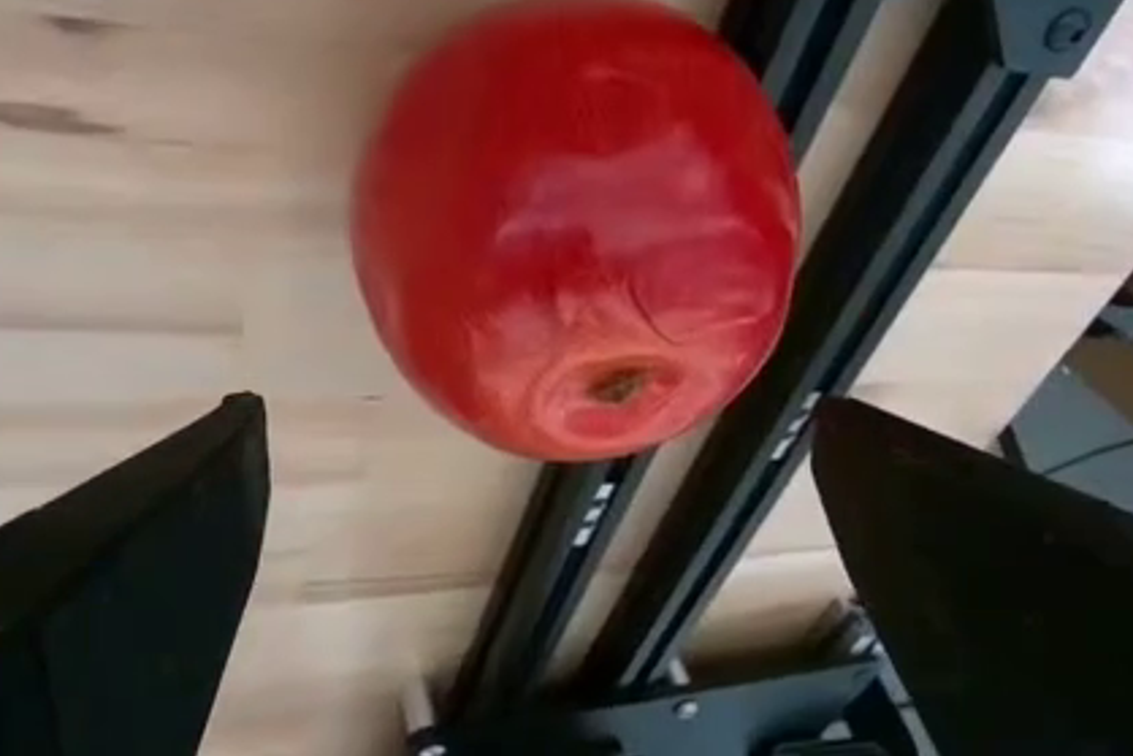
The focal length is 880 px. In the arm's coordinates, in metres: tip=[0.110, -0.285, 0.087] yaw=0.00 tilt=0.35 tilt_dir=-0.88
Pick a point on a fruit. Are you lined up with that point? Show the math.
Fruit: at (578, 193)
Going straight down, the gripper lands at: (504, 303)
Offset right in the image ~ 0.012 m
Offset up in the image ~ 0.015 m
Image right, in the arm's axes = (cos(yaw), sin(yaw)) = (cos(0.00), sin(0.00)) = (1.000, 0.000)
Image up, in the arm's axes = (-sin(yaw), cos(yaw)) = (0.000, 1.000)
Move = offset right * image right + offset up * image up = 0.012 * (1.000, 0.000) + 0.015 * (0.000, 1.000) = (0.012, 0.015) m
New position = tip + move = (0.110, -0.285) + (0.012, 0.015) = (0.122, -0.270) m
Length of the move = sqrt(0.012**2 + 0.015**2) = 0.019 m
Lined up (within 0.02 m)? 0.019 < 0.02, so yes
